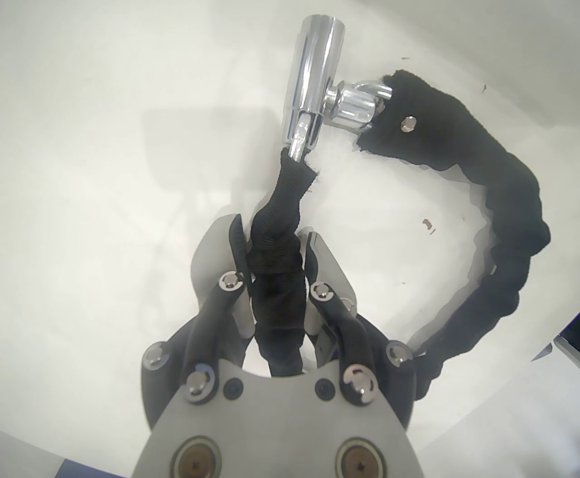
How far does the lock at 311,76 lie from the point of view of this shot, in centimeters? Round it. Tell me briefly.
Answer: The range from the camera to the lock at 311,76 is 8 cm.
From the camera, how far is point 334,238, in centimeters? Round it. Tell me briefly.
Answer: The range from the camera to point 334,238 is 13 cm.
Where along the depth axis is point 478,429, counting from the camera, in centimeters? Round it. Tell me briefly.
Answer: From the viewpoint of this photo, point 478,429 is 24 cm away.
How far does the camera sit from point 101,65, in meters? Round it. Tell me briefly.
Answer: Seen from the camera, point 101,65 lies at a depth of 0.09 m.
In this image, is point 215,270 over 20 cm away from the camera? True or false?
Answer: False.
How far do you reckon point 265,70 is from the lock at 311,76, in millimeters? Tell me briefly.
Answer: From point 265,70 to the lock at 311,76 it is 27 mm.
